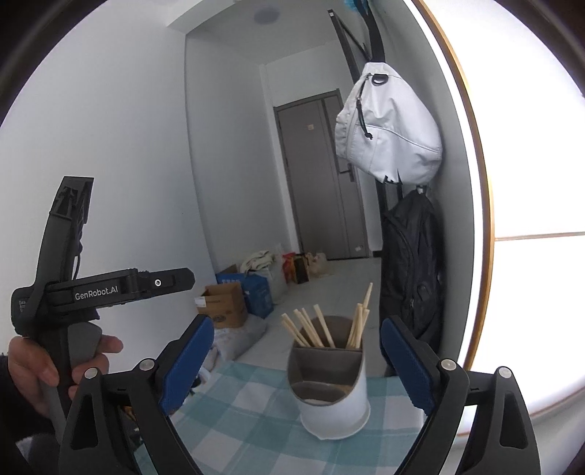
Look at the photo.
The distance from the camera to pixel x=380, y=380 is 1.2 feet.
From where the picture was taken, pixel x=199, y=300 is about 4.1 feet away.
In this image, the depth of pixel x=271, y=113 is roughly 8.1 feet.
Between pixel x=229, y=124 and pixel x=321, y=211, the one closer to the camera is pixel x=229, y=124.
